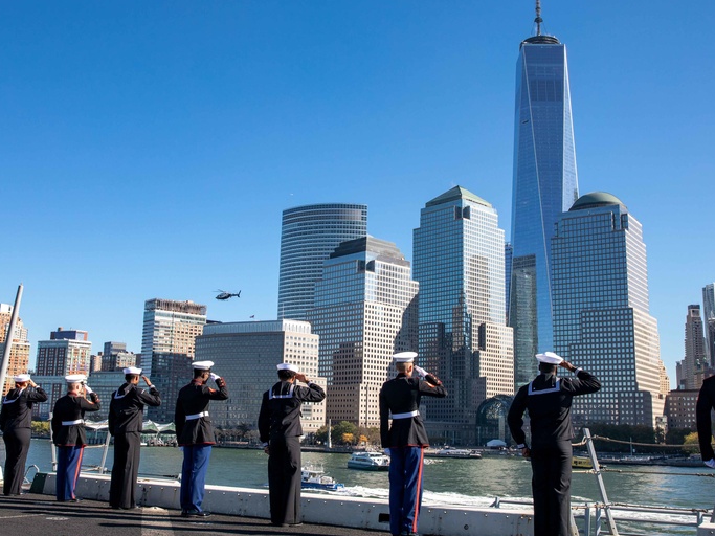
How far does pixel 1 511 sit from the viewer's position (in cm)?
1006

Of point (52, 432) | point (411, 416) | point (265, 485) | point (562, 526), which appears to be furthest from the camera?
point (265, 485)

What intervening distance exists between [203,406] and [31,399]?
14.2 ft

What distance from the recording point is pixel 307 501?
34.4ft

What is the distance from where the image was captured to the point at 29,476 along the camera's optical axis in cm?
1510

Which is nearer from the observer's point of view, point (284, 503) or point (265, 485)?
point (284, 503)

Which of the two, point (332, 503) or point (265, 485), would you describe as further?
point (265, 485)

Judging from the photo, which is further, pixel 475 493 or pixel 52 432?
pixel 475 493

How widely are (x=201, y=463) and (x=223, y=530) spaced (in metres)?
1.89

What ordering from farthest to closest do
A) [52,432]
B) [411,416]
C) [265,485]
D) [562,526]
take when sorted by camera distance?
[265,485], [52,432], [411,416], [562,526]

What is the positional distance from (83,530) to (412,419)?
4121mm

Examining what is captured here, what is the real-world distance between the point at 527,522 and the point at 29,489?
9489 millimetres

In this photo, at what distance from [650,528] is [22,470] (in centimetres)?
3629

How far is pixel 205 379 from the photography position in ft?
37.9

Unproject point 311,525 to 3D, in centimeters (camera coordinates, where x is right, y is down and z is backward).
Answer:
(-62, 345, -1016)

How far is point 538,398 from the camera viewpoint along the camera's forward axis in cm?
896

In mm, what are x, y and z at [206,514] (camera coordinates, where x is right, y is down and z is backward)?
(-2164, 3541, -10852)

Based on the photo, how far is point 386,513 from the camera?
9.68 meters

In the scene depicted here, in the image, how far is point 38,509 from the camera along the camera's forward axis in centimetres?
1060

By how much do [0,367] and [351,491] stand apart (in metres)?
41.6

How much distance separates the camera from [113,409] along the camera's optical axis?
11954 mm

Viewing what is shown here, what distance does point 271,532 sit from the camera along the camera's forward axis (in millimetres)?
9085

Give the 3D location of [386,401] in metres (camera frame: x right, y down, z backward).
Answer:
(0.38, 1.74, -9.93)
